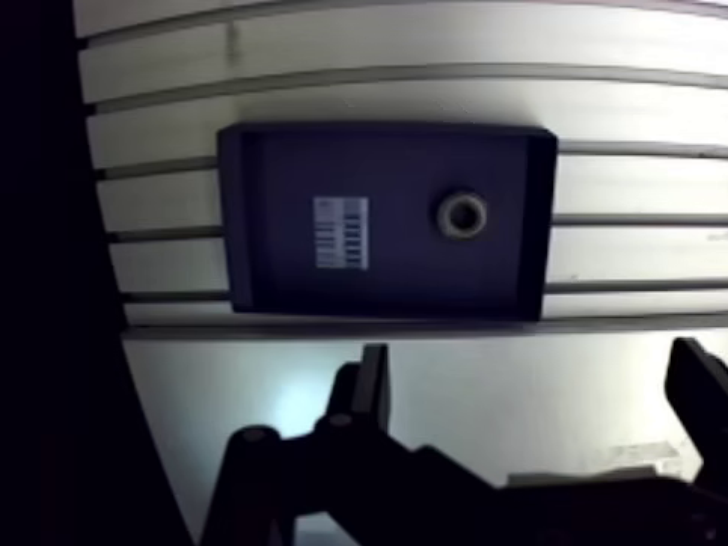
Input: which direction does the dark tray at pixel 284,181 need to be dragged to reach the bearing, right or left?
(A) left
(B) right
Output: (B) right
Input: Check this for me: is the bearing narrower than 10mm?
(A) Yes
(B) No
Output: (B) No
